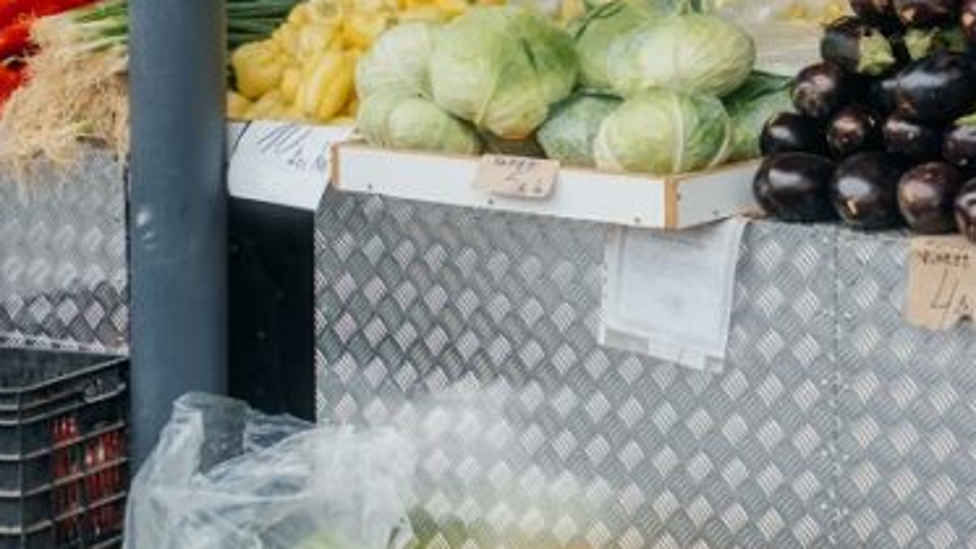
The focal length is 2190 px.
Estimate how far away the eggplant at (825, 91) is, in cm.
417.6
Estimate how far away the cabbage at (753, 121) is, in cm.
437.5
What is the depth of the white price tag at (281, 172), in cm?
467.6
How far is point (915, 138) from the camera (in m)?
4.02
